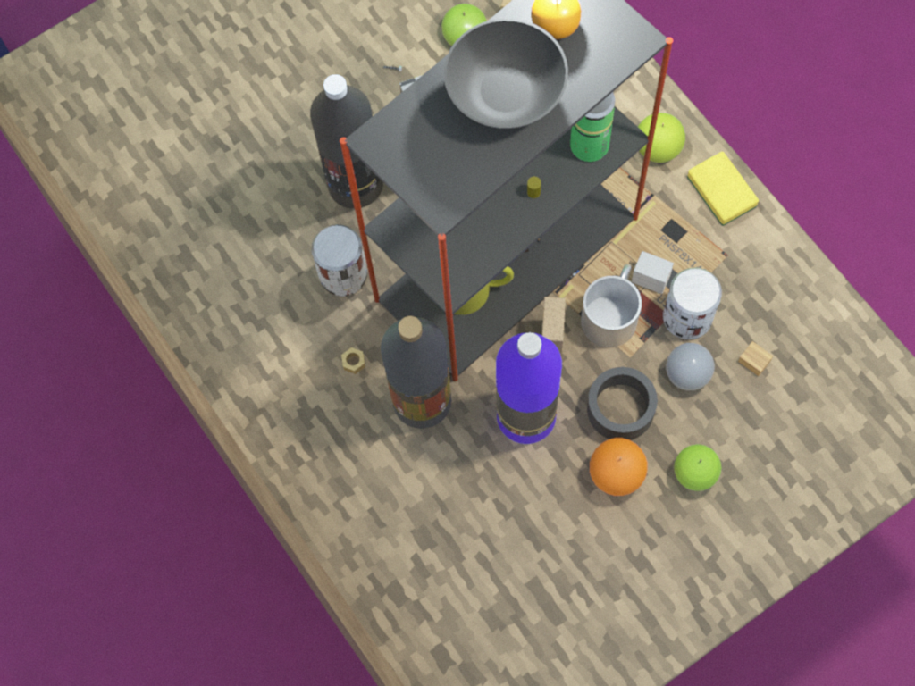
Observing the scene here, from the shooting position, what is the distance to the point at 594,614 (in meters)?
2.184

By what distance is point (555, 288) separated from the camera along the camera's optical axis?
234.9 centimetres

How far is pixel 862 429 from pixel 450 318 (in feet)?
2.151

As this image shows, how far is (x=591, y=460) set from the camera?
2212mm

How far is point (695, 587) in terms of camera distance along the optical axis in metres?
2.193

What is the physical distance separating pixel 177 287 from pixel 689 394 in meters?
0.793

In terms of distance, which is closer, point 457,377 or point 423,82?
point 423,82

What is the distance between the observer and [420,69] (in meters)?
2.490

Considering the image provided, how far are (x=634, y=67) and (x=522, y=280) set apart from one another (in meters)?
0.537

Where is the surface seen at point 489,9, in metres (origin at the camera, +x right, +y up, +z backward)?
(0.052, 0.544, -2.524)

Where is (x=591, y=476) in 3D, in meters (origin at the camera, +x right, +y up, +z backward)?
(0.192, -0.190, -2.209)

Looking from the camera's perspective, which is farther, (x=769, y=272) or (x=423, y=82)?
(x=769, y=272)

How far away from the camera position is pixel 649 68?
8.132 feet

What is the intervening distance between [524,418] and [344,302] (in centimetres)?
37.4

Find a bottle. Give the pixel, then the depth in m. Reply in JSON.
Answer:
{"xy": [527, 387], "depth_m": 2.044}

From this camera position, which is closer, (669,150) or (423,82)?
(423,82)

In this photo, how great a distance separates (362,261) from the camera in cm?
229.6

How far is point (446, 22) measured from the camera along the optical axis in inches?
96.58

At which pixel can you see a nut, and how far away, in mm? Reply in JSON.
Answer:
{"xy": [356, 367], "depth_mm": 2302}
